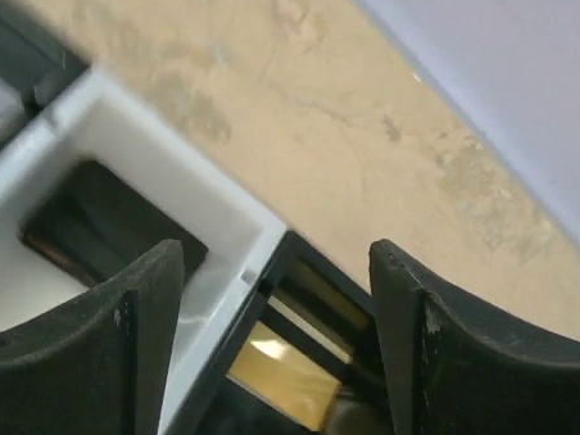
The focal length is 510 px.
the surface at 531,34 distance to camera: 15.7 in
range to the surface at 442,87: 17.8 in
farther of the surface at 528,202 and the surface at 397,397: The surface at 528,202
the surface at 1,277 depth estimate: 9.6 in
